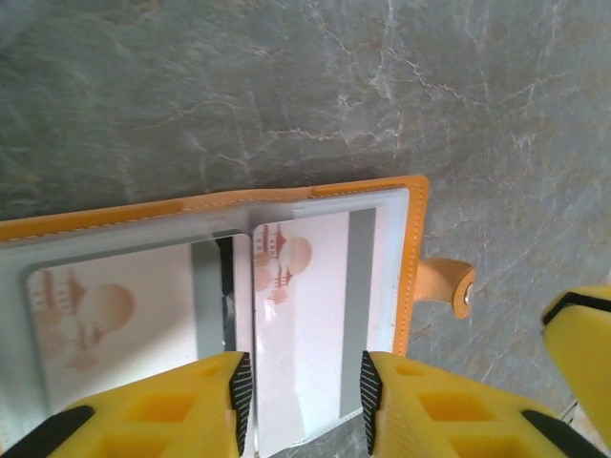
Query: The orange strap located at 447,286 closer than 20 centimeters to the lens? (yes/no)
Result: yes
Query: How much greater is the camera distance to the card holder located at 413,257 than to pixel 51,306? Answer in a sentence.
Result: The additional distance from the camera to the card holder located at 413,257, beyond pixel 51,306, is 8.1 centimeters.
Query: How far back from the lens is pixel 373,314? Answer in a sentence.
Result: From the viewpoint of this photo, pixel 373,314 is 15.2 centimeters away.
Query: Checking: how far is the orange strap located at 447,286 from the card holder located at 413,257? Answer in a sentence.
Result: The orange strap located at 447,286 and the card holder located at 413,257 sit about 1.8 centimeters from each other.
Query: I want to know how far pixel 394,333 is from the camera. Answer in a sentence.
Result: The camera sees pixel 394,333 at a depth of 16.6 centimeters.
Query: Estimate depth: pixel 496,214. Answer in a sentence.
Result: The image puts pixel 496,214 at a depth of 23.4 centimeters.
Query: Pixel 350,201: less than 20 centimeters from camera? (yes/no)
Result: yes
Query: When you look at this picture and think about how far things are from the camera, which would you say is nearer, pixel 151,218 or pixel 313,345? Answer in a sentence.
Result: In this photo, of pixel 151,218 and pixel 313,345, the one closer to the camera is pixel 151,218.
